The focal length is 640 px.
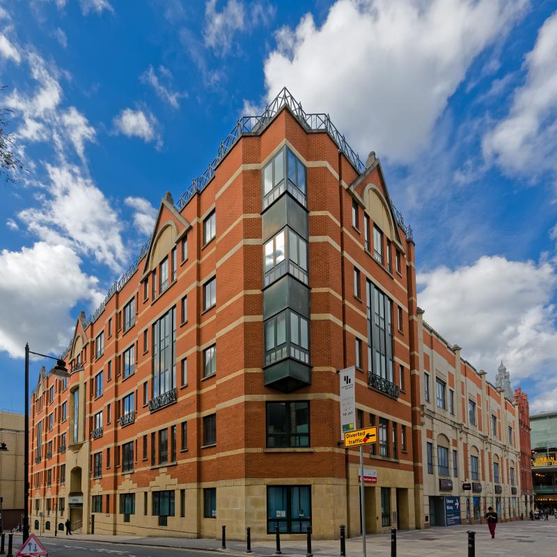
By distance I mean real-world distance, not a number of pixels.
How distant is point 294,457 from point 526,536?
13541mm

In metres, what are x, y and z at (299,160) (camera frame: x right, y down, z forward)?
(0.98, -5.62, 30.39)

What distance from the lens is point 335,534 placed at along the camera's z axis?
1054 inches

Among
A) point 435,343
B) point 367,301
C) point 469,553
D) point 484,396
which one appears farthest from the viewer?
point 484,396

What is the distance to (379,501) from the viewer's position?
1270 inches

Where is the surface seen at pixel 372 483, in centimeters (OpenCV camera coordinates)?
(459, 998, 3105)

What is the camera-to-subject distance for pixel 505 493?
6488 cm

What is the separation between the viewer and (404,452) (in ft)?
122

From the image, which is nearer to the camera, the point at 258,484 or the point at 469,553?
the point at 469,553

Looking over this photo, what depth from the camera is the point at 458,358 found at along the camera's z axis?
172 ft

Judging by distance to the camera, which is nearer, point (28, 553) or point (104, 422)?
point (28, 553)

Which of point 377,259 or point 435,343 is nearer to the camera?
point 377,259

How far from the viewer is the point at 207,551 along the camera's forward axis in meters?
24.5

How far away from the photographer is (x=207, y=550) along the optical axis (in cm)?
2503

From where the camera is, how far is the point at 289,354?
1075 inches

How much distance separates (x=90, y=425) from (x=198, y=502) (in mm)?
29762

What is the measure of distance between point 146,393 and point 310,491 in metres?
19.2

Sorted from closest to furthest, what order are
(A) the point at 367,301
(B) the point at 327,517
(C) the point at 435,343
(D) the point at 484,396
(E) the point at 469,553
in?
(E) the point at 469,553 → (B) the point at 327,517 → (A) the point at 367,301 → (C) the point at 435,343 → (D) the point at 484,396

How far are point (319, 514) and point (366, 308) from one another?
11438 mm

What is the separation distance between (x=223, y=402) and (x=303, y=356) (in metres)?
4.86

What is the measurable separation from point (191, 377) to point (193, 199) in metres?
10.4

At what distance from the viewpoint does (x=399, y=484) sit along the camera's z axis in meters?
35.8

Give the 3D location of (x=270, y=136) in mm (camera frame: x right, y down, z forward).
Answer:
(-385, -6840, 30641)
